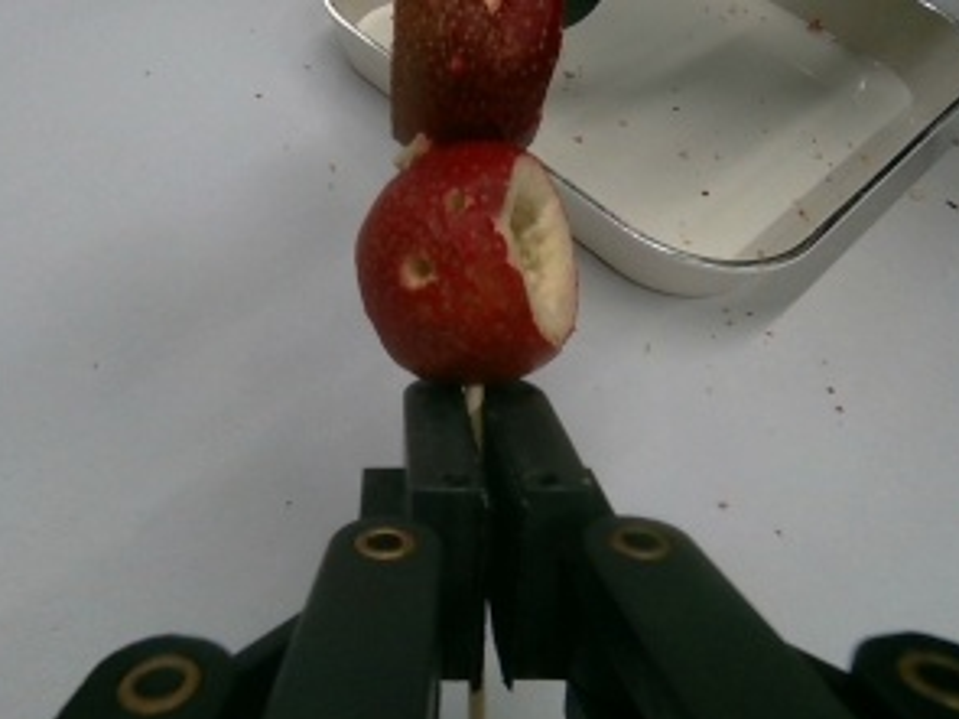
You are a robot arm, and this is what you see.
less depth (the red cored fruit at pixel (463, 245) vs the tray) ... The red cored fruit.
